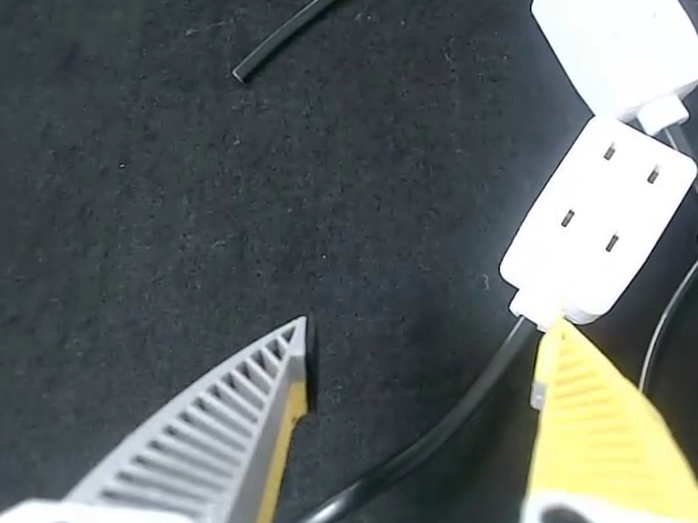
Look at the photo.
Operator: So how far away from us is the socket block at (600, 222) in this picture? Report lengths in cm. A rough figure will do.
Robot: It's roughly 15 centimetres from the lens.
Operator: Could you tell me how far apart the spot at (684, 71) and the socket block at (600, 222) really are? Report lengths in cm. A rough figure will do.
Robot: About 5 centimetres, straight-line.
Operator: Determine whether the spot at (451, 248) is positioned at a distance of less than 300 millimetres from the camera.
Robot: yes
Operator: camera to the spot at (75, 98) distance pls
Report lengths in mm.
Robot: Looks like 204 millimetres.
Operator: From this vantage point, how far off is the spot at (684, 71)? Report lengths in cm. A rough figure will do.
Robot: Somewhere near 16 centimetres.
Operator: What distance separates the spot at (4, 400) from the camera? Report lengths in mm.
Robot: 178 millimetres from the camera.
